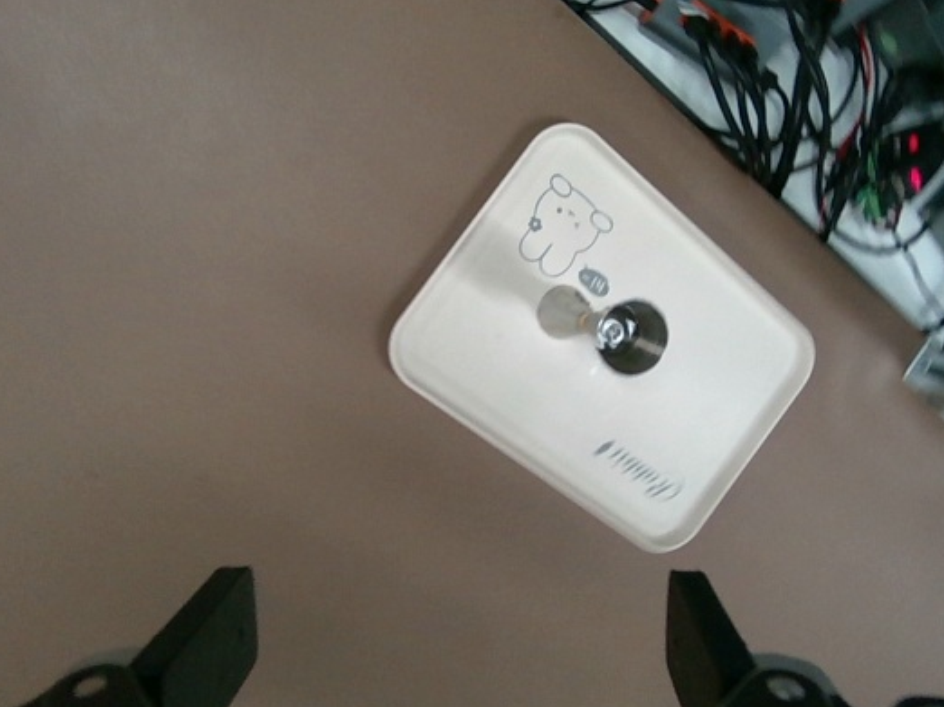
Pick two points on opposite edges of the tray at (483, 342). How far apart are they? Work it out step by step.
Physical size ≈ 22.5 cm
Edge pixels: (519, 463), (695, 228)
Size in the image = sqrt((695 - 519)^2 + (463 - 228)^2) = 294 px
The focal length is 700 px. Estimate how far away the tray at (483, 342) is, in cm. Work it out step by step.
Distance from the camera = focal length * physical size / size in the image = 700 * 22.5 / 294 = 53.6 cm
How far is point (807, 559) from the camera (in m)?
0.640
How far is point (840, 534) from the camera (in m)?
0.645
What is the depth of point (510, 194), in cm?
49.4
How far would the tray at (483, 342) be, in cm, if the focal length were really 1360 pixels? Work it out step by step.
Distance from the camera = focal length * physical size / size in the image = 1360 * 22.5 / 294 = 104.1 cm
